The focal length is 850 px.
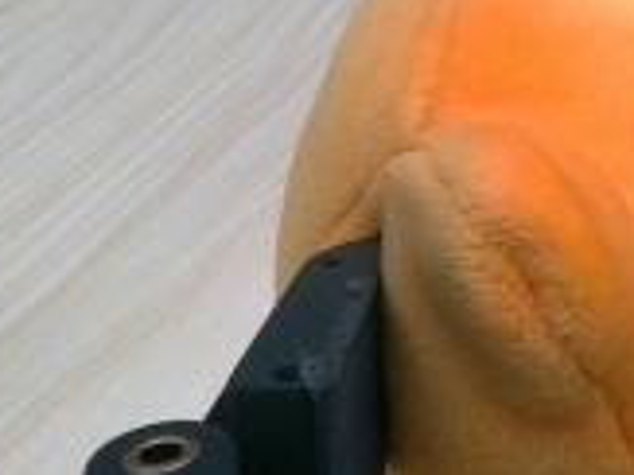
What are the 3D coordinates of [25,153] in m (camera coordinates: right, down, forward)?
(-0.083, -0.025, 0.277)

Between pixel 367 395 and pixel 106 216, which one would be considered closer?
pixel 367 395

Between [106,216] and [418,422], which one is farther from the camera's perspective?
[106,216]

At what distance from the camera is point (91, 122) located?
0.283 metres

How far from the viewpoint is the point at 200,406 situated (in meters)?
0.199

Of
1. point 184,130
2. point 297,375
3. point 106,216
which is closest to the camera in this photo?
point 297,375

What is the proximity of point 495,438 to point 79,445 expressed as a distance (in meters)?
0.135

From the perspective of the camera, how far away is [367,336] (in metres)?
0.084

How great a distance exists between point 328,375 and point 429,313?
0.052 feet

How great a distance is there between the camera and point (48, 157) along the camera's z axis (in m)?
0.273

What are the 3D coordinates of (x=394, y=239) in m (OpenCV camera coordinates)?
(0.008, 0.000, 0.088)

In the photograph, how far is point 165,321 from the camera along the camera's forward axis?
8.65 inches

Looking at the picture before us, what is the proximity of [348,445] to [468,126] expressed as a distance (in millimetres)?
33

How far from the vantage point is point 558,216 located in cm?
7.7

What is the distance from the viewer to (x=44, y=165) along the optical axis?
0.271 metres

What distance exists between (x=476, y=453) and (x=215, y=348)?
0.132m

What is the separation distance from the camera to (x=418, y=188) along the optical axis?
0.084 metres

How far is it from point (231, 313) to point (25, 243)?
0.212 feet

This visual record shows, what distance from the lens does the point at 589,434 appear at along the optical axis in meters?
0.080

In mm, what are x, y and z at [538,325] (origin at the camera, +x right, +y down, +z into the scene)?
(21, 8, 77)

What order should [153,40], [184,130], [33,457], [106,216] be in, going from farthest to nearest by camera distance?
[153,40] → [184,130] → [106,216] → [33,457]
